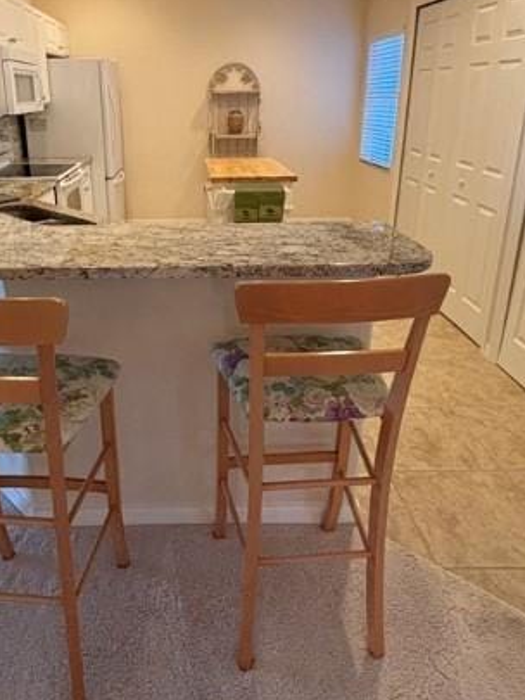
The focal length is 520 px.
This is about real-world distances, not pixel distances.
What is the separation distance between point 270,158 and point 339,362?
191 inches

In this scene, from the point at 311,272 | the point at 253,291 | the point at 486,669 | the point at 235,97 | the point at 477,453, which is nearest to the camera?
the point at 253,291

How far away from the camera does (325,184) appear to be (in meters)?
5.86

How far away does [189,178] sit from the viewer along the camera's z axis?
215 inches

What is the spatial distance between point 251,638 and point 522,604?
88 centimetres

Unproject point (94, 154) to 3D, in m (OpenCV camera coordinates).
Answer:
(-1.54, -1.80, 4.39)

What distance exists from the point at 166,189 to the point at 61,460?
15.8 feet

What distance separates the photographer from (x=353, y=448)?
213 centimetres

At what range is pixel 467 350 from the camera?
344cm

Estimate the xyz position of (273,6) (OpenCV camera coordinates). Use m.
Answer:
(0.12, -3.49, 4.88)

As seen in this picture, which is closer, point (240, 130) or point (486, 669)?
point (486, 669)

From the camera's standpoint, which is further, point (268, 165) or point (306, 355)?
point (268, 165)

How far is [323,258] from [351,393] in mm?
352

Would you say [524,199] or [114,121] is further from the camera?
[114,121]

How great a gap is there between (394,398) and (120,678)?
1052 mm

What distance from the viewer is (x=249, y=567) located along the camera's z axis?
4.84 ft

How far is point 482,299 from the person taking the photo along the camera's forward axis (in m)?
3.33

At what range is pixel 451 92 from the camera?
134 inches

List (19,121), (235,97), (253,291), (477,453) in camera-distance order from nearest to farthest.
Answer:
(253,291) → (477,453) → (19,121) → (235,97)

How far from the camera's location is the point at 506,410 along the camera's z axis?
2875mm

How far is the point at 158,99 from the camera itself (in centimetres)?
505

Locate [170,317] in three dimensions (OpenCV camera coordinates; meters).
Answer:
(-0.30, -0.12, 1.63)

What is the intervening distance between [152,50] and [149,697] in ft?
17.2
